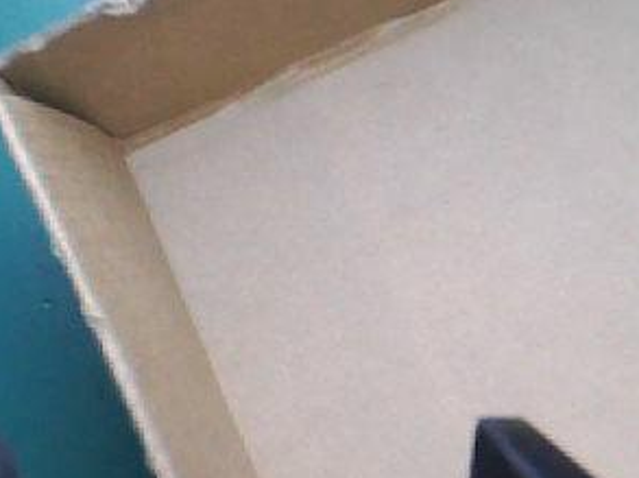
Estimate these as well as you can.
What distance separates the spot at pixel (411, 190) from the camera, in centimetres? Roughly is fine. 30cm.
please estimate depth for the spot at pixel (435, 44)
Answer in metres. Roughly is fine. 0.30m.
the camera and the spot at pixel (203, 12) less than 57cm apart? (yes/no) Yes.
